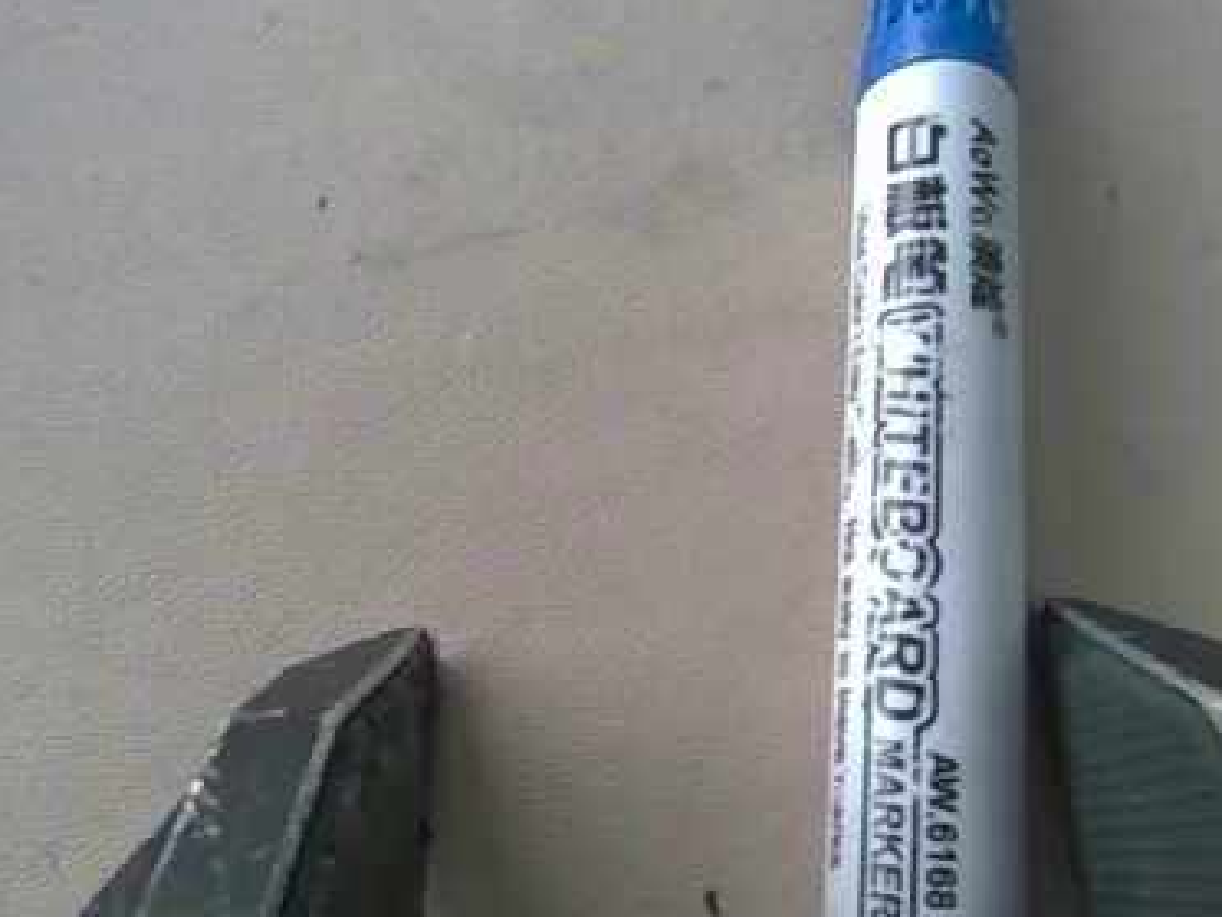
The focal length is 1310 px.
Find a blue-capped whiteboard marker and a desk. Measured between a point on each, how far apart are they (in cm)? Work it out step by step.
Blue-capped whiteboard marker: pixel (927, 603), depth ≈ 9.4 cm
Desk: pixel (67, 307), depth ≈ 12.3 cm
Offset in the image plane ≈ 8.0 cm
Depth offset = 12.3 - 9.4 = 2.9 cm
Total distance = √(offset in the image plane² + depth offset²) = √(8.0² + 2.9²) = 8.5 cm
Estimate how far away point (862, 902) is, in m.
0.089
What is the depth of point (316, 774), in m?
0.073
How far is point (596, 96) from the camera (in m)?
0.125
